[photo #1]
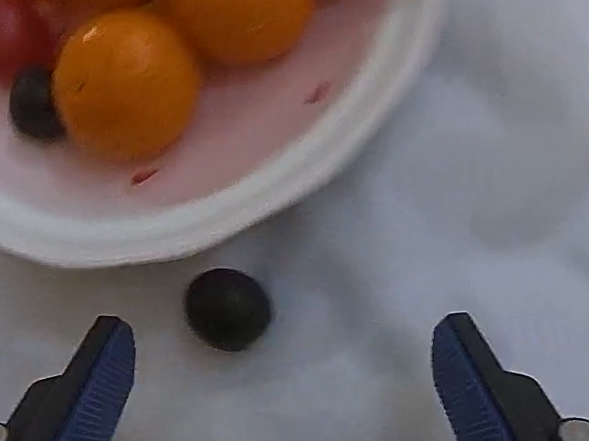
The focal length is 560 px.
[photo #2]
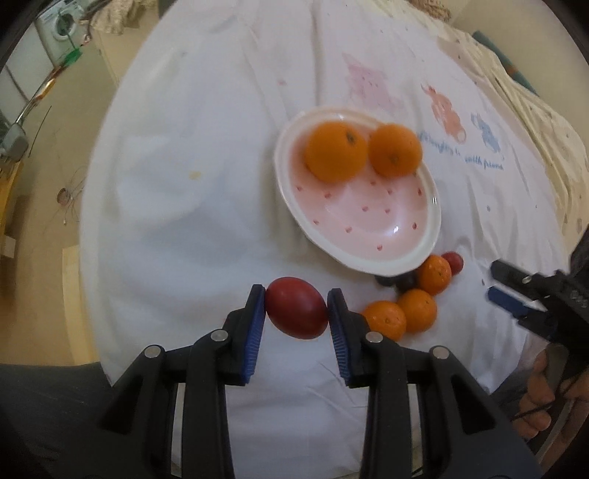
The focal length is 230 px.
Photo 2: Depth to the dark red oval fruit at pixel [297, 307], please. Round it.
about 11 centimetres
